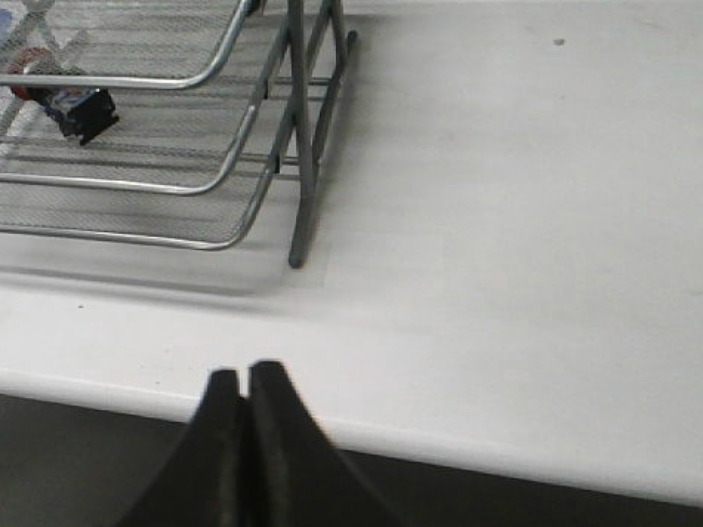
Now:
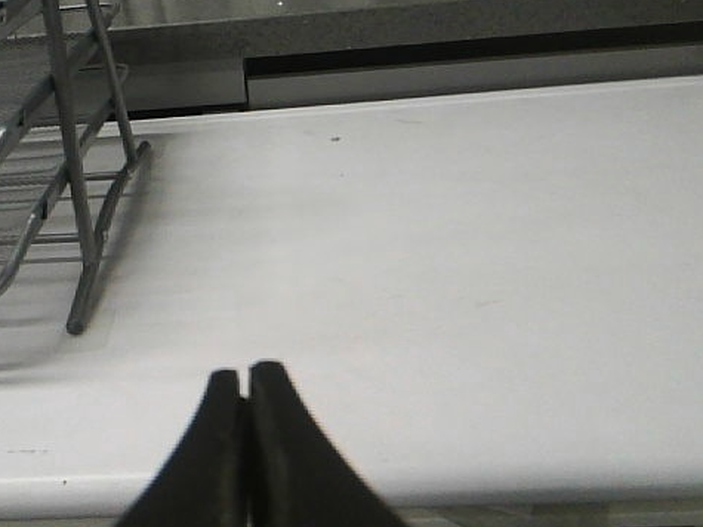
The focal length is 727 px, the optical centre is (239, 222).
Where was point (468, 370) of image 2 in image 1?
[669, 369]
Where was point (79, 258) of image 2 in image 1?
[296, 178]
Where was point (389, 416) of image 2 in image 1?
[585, 406]
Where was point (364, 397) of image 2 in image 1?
[563, 382]
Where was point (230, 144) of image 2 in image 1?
[441, 39]
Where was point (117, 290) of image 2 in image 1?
[331, 222]
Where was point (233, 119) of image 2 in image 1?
out of view
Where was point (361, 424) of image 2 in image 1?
[558, 409]
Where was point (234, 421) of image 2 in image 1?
on the gripper
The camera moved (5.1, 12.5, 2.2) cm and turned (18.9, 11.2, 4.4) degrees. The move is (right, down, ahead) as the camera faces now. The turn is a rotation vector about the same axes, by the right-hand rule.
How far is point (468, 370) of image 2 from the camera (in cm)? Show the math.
In image 1: (669, 369)
Lens distortion: small
Without the rotation = (669, 369) rotated by (-18.9, -11.2, -4.4) degrees = (551, 587)
Shift in y = 587 - 370 = 217 px
Pixels from centre = 587 - 222 = 365 px
Depth = (focal length * move down - pixels from centre * move ahead) / shift = (727 * 12.5 - 365 * 2.2) / 217 = (9087.5 - 803) / 217 = 8284.5 / 217 = 38.2 cm
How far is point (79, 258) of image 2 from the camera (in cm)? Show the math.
In image 1: (296, 178)
Lens distortion: small
Without the rotation = (296, 178) rotated by (-18.9, -11.2, -4.4) degrees = (158, 425)
Shift in y = 425 - 258 = 167 px
Pixels from centre = 425 - 222 = 203 px
Depth = (focal length * move down - pixels from centre * move ahead) / shift = (727 * 12.5 - 203 * 2.2) / 167 = (9087.5 - 446.6) / 167 = 8640.9 / 167 = 51.7 cm
